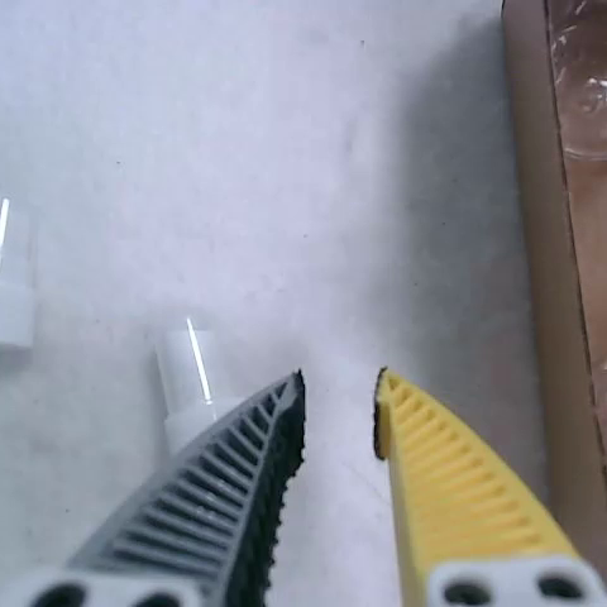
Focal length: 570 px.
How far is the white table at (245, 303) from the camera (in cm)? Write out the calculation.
True size ≈ 14.6 cm
Edge pixels: (38, 303), (527, 303)
Size in pixels = 527 − 38 = 489 px
Distance from the camera = focal length × true size / size in pixels = 570 × 14.6 / 489 = 17.0 cm
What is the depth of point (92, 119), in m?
0.184
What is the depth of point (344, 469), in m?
0.158
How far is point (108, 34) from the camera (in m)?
0.190
